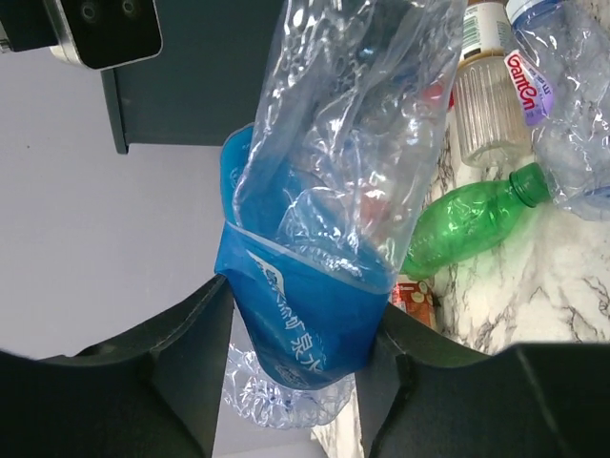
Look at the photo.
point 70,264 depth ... 617mm
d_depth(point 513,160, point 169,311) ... 222mm
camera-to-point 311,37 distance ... 102mm
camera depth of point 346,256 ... 106mm
